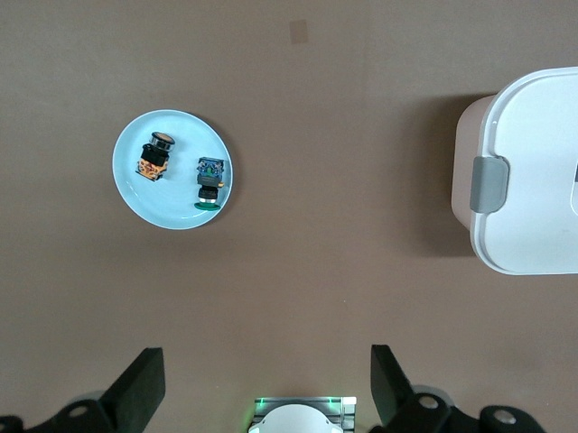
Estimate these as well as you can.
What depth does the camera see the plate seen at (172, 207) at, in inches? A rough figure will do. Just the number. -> 22
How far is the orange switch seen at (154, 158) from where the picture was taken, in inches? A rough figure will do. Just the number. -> 20
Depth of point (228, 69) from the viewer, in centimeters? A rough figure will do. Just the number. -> 50
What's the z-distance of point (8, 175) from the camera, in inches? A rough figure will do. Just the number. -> 22
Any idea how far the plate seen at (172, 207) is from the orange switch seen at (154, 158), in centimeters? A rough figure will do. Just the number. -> 9
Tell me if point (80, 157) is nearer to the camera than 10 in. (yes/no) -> no
